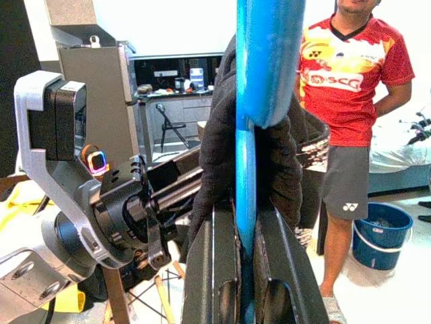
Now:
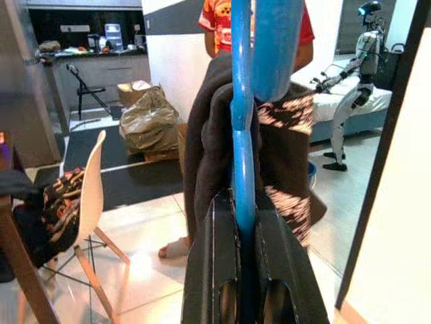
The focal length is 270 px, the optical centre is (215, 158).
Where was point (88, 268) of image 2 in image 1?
[164, 298]
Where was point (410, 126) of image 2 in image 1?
out of view
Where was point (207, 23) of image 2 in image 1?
hidden
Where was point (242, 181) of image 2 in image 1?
moved
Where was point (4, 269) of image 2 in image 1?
[102, 289]
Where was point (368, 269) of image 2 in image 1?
out of view
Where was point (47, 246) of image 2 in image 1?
[134, 272]
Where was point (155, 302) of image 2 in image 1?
out of view
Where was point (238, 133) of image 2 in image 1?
moved
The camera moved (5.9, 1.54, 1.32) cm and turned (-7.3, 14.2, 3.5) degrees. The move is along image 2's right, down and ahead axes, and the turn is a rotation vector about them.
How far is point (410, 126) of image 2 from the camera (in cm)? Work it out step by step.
Same point in image 1: out of view, so can't triangulate
Depth ≈ 69.3 cm
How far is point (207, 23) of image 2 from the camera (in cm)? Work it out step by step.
Same point in image 1: hidden, so can't triangulate
Depth ≈ 126.2 cm
